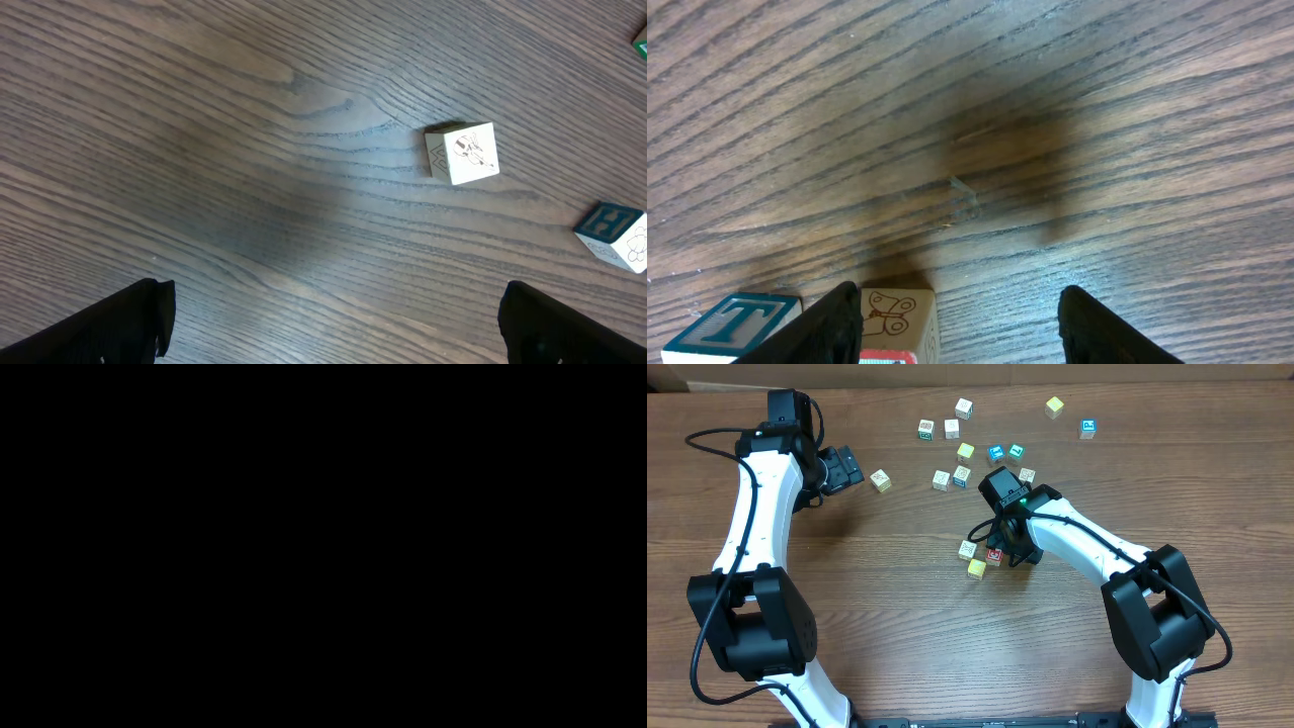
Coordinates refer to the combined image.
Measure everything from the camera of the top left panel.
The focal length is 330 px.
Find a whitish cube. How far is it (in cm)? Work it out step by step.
Pixel: (463, 153)
Edges: (426, 158), (497, 147)
Size in the image = √((497 − 426)² + (158 − 147)²) = 72 px
Actual size ≈ 4.2 cm
Depth = focal length × actual size ÷ size in the image = 330 × 4.2 ÷ 72 = 19.2 cm
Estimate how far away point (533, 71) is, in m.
0.216
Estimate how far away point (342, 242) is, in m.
0.221
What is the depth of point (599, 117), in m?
0.225
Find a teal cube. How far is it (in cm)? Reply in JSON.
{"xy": [613, 233], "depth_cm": 21.4}
